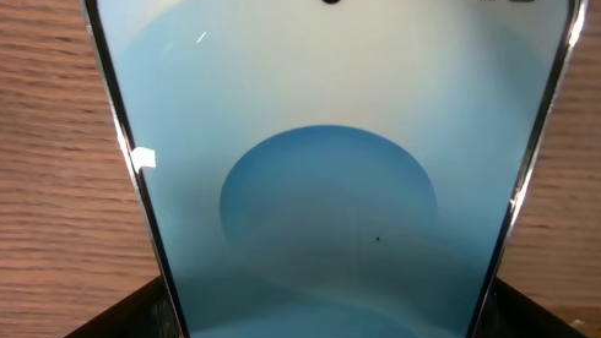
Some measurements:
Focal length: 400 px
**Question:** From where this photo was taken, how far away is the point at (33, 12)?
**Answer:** 7.0 centimetres.

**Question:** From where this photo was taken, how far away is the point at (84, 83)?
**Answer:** 7.6 centimetres.

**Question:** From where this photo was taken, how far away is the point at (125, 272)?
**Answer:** 10.2 centimetres.

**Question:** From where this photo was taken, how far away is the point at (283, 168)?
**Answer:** 7.6 centimetres.

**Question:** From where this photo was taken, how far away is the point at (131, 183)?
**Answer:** 8.7 centimetres.

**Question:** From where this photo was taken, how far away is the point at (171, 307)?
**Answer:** 9.2 centimetres.

